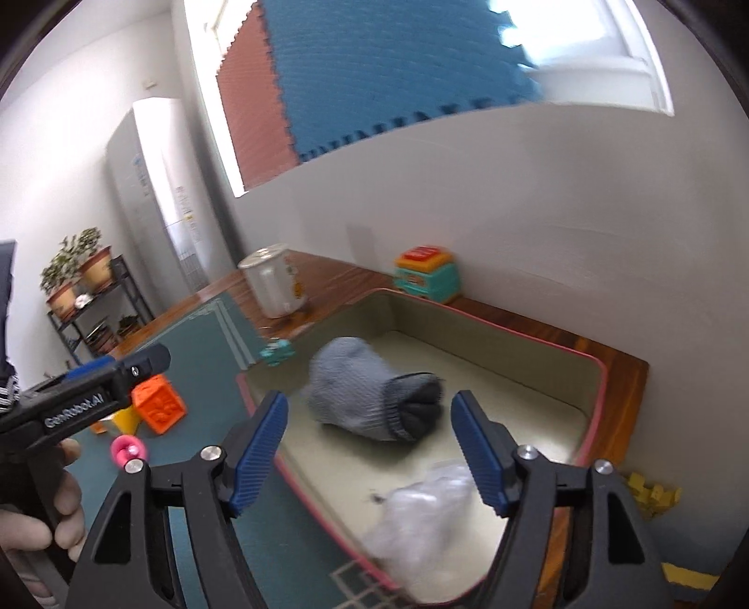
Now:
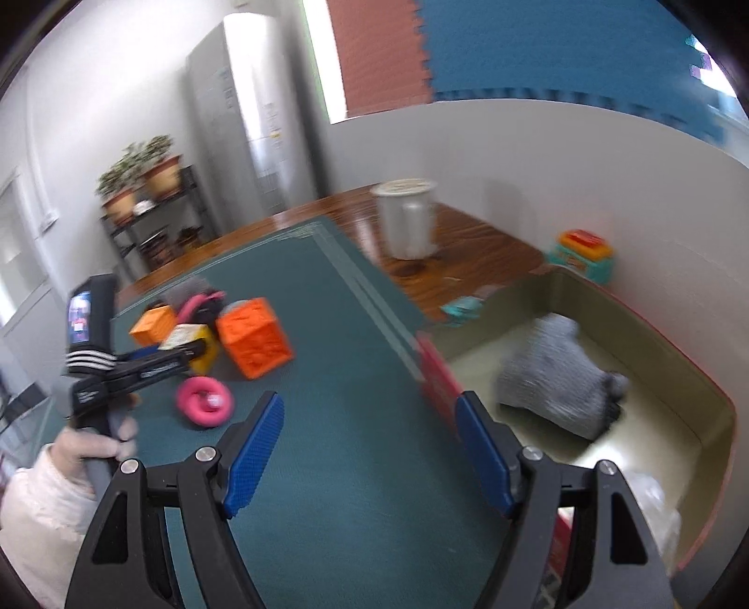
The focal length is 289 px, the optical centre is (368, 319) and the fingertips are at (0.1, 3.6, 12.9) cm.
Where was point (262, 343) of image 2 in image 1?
[162, 404]
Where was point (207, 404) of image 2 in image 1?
[131, 456]
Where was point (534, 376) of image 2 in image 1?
[320, 397]
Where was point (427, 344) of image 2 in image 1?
[240, 383]
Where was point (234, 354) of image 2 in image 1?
[144, 415]
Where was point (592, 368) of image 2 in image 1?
[380, 377]
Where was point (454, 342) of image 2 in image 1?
[281, 378]
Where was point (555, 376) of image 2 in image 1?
[337, 393]
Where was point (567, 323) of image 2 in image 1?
[352, 343]
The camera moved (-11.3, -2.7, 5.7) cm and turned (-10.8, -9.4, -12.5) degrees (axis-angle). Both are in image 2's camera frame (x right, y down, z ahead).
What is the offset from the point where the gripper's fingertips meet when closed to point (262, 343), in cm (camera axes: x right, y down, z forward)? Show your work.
Match in image 1: (162, 404)
Lens distortion: too large to triangulate
Depth by eye ≈ 26.2 cm
Right of the camera ≈ -10.1 cm
Down from the camera ≈ 2.3 cm
Offset = (right, down, depth) - fingertips = (-10.1, 2.3, 26.2) - (0.1, 3.6, 12.9) = (-10.2, -1.3, 13.3) cm
Is that point where the fingertips would close? no
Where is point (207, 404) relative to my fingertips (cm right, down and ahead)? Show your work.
Match in image 1: (131, 456)
Lens distortion: too large to triangulate
Depth by eye ≈ 22.7 cm
Right of the camera ≈ -14.8 cm
Down from the camera ≈ 7.8 cm
Offset = (right, down, depth) - fingertips = (-14.8, 7.8, 22.7) - (0.1, 3.6, 12.9) = (-14.9, 4.2, 9.8) cm
Is that point where the fingertips would close? no
